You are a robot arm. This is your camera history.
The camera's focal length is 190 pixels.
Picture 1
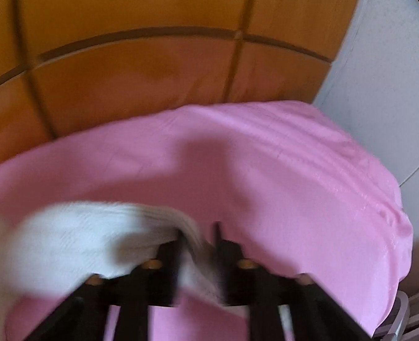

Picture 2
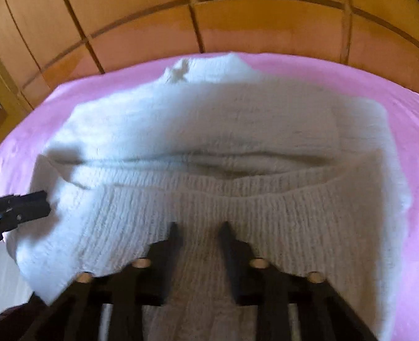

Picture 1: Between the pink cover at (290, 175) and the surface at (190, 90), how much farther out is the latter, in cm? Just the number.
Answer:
6.6
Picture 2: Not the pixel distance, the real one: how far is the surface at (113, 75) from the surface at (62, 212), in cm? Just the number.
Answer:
47.4
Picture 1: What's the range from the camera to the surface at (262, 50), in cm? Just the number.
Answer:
31.1
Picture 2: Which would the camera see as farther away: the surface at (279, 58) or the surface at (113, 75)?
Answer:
surface at (113, 75)
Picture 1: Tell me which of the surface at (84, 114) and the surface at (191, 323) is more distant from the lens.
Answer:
surface at (84, 114)
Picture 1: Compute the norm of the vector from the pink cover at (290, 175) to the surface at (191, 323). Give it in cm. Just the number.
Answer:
23.6
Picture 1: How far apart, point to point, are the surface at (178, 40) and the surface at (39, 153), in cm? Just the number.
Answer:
30.6
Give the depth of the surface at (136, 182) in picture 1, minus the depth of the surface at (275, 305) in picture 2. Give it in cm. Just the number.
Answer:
16.9
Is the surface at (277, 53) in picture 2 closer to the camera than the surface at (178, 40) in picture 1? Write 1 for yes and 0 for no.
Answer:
0
